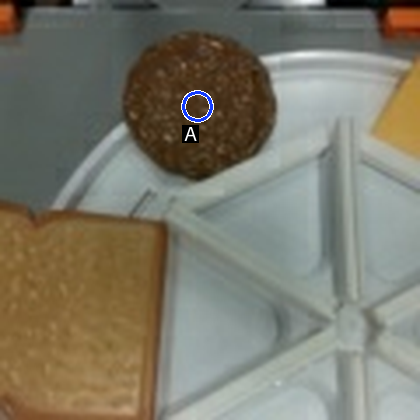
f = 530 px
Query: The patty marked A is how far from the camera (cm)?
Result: The camera is 25.2 cm from the patty marked A.
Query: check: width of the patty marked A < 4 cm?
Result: no
